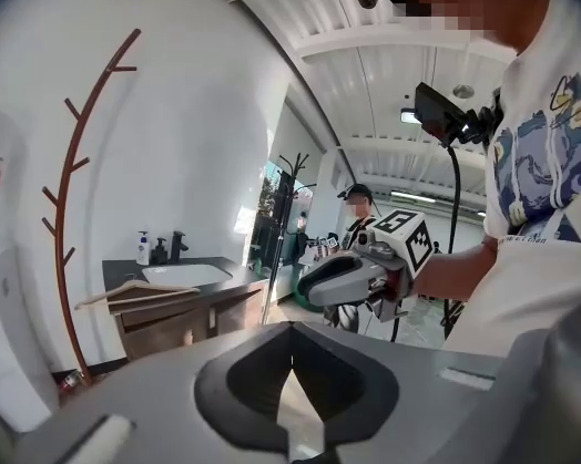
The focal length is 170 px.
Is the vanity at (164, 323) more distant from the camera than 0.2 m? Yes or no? yes
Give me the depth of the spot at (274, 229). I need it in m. 2.22 m
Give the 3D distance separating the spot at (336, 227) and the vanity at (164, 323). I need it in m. 3.68 m
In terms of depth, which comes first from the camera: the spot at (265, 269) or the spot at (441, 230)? the spot at (265, 269)
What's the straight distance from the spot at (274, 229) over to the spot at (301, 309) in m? 1.17 m
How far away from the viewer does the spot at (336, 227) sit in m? 3.80 m
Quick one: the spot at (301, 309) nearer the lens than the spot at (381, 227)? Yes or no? no
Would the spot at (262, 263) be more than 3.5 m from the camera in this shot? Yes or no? no
